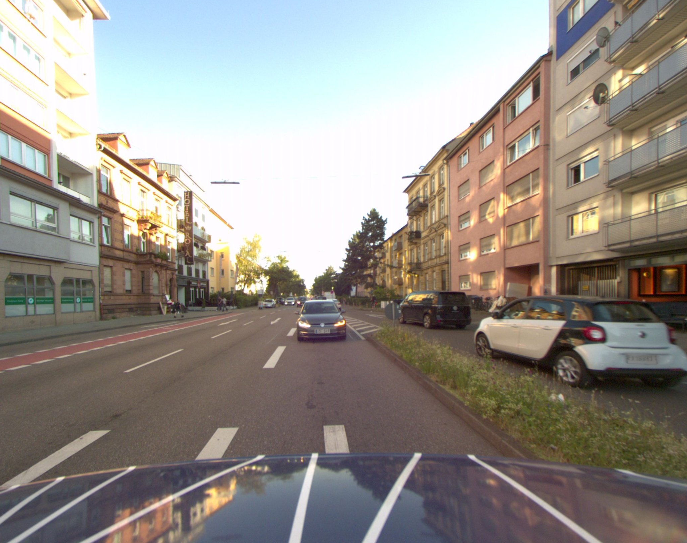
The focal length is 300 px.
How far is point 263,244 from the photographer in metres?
56.5

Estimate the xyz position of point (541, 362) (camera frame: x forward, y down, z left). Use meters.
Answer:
(5.79, 1.69, -3.57)

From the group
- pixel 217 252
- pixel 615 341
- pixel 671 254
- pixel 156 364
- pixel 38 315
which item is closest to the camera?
pixel 615 341

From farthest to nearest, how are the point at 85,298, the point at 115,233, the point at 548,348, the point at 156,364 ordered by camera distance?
the point at 115,233 → the point at 85,298 → the point at 156,364 → the point at 548,348

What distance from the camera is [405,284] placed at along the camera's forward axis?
156ft

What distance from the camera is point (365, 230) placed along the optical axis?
159ft

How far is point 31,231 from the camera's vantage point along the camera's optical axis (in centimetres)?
1510

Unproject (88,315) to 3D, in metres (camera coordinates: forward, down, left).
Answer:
(19.28, 3.03, 17.78)

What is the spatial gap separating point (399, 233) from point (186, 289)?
33051mm

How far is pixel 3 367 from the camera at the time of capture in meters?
7.26

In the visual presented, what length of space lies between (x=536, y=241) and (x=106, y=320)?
29826 mm

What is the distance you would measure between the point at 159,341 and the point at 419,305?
487 inches

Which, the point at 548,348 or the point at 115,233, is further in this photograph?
the point at 115,233

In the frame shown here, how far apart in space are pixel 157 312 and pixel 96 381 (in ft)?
77.4

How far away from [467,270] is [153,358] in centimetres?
2701

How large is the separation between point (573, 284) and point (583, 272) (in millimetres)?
948

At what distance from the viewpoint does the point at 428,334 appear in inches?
523

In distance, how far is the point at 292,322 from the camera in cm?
1979

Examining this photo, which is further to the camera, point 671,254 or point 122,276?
point 122,276

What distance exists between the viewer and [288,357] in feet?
27.4

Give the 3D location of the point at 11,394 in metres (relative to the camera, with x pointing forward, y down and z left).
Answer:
(5.04, 2.34, 6.40)

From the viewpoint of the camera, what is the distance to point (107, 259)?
71.4 ft

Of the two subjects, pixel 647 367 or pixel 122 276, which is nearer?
pixel 647 367
